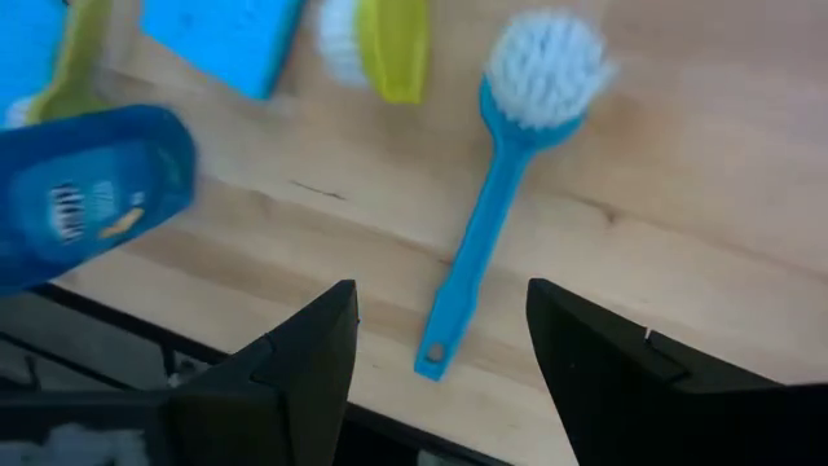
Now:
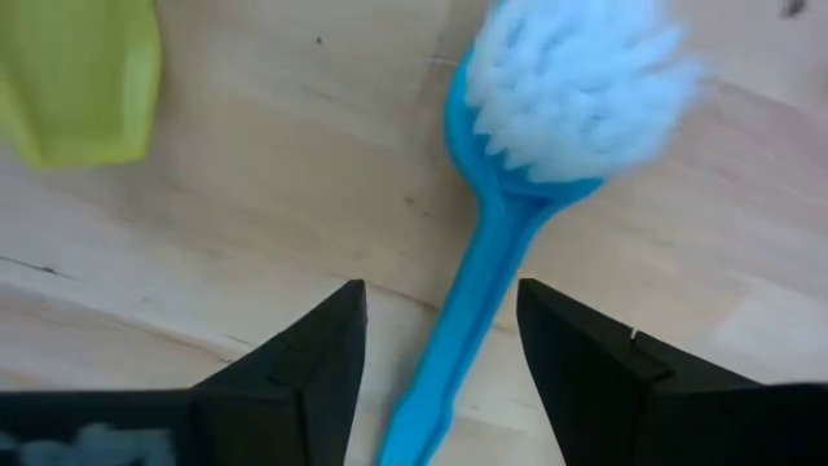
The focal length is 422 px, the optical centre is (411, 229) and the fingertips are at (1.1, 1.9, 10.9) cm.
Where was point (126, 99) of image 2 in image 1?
[414, 66]
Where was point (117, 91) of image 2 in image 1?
[411, 61]
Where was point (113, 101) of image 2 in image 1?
[410, 67]
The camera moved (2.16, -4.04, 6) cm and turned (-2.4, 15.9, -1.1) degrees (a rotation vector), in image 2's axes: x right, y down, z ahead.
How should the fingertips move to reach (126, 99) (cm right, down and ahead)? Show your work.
Match in image 1: (414, 66)
Lens distortion: small
Without the rotation = (414, 66) rotated by (2.4, -15.9, 1.1) degrees = (297, 38)
Shift in x = 297 - 126 = 171 px
Pixels from centre = 297 - 411 = -114 px
Depth = (focal length * move right - pixels from centre * move ahead) / shift = (422 * 2.16 - (-114) * 6) / 171 = (911.52 - (-684)) / 171 = 1595.52 / 171 = 9.3 cm
Right of the camera = (x - centre x) * depth / focal length = (126 - 411) * 9.3 / 422 = -6.3 cm
Down from the camera = (y - centre y) * depth / focal length = (99 - 229) * 9.3 / 422 = -2.9 cm
From the fingertips = (right, down, depth) - fingertips = (-6.3, -2.9, 9.3) - (1.1, 1.9, 10.9) = (-7.4, -4.8, -1.6) cm
Would the fingertips close on that exact spot? no
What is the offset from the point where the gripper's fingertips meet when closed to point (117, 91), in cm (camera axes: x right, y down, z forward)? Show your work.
Match in image 1: (411, 61)
Lens distortion: small
Without the rotation = (411, 61) rotated by (2.4, -15.9, 1.1) degrees = (293, 32)
Shift in x = 293 - 117 = 176 px
Pixels from centre = 293 - 411 = -118 px
Depth = (focal length * move right - pixels from centre * move ahead) / shift = (422 * 2.16 - (-118) * 6) / 176 = (911.52 - (-708)) / 176 = 1619.52 / 176 = 9.2 cm
Right of the camera = (x - centre x) * depth / focal length = (117 - 411) * 9.2 / 422 = -6.4 cm
Down from the camera = (y - centre y) * depth / focal length = (91 - 229) * 9.2 / 422 = -3.0 cm
From the fingertips = (right, down, depth) - fingertips = (-6.4, -3.0, 9.2) - (1.1, 1.9, 10.9) = (-7.5, -4.9, -1.7) cm
Would the fingertips close on that exact spot? no
